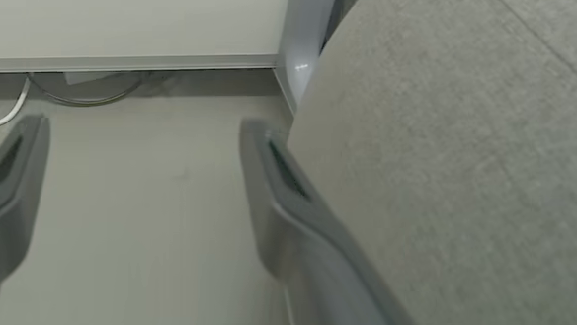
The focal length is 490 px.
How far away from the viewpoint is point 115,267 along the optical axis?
0.444m

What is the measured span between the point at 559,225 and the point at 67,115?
0.546 metres

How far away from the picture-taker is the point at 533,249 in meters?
0.150

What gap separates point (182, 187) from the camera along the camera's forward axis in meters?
0.527

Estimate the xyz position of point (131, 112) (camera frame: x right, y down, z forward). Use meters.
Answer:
(-0.197, -0.062, 0.593)

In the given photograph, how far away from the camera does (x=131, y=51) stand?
53.5 cm

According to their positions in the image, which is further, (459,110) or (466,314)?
(459,110)

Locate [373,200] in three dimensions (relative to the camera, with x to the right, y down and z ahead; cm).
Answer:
(3.2, 1.4, 21.4)

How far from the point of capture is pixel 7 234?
0.072m

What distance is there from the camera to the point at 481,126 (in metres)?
0.175

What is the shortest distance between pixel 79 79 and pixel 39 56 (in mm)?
95

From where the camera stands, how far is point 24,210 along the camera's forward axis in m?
0.076

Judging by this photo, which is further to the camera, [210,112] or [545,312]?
[210,112]

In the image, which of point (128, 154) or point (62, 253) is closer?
point (62, 253)

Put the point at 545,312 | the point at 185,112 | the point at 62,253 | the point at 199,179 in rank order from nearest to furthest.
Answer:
the point at 545,312 → the point at 62,253 → the point at 199,179 → the point at 185,112

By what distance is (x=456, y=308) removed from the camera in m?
0.167

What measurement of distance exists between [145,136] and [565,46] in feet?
1.546

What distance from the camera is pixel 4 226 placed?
70 mm

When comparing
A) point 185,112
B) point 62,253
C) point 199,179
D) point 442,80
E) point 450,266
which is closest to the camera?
point 450,266

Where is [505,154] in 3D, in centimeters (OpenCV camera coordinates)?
(6.2, -0.3, 16.6)

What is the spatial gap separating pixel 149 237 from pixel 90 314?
3.75 inches

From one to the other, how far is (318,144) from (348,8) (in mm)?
346

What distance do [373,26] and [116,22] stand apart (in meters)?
0.353
